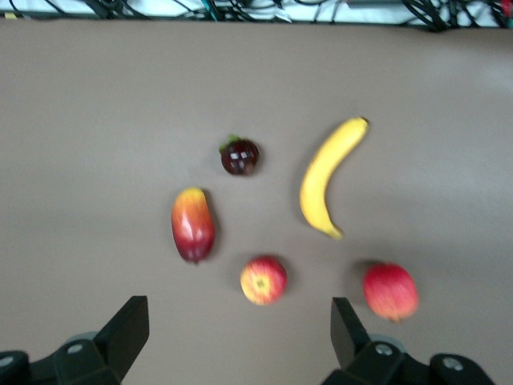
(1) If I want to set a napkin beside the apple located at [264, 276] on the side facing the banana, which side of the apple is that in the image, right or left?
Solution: Right.
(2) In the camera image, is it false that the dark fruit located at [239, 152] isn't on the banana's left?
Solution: Yes.
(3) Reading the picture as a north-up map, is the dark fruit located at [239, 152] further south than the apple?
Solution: No.
